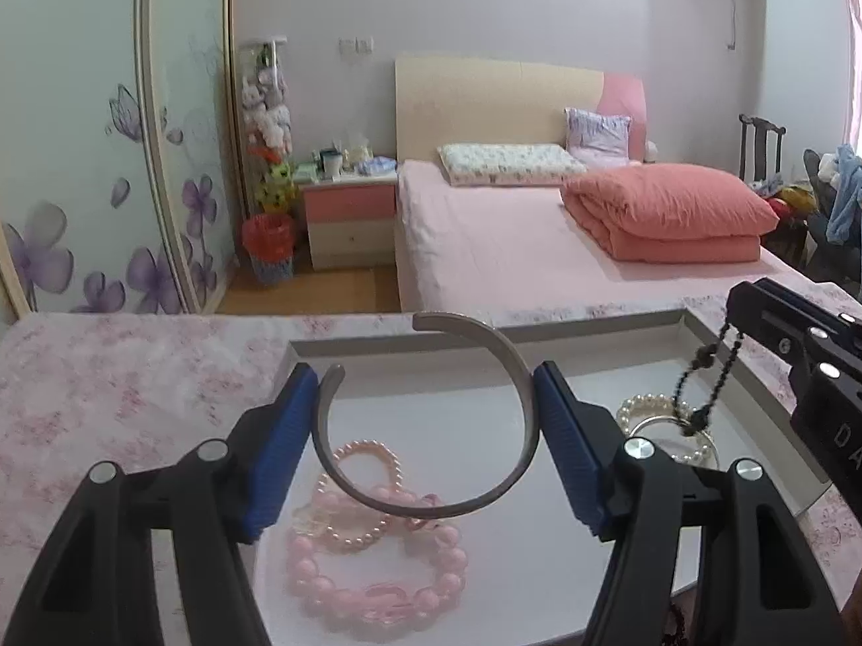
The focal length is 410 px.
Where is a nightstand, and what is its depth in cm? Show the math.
Location: (349, 213)
Endpoints: (348, 175), (355, 266)
Apparent size = sqrt((355 - 348)^2 + (266 - 175)^2) = 91 px
Physical size: about 44.5 cm
Distance = focal length * physical size / apparent size = 410 * 44.5 / 91 = 200.5 cm
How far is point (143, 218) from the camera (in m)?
1.132
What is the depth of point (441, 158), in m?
1.927
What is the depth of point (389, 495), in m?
0.184
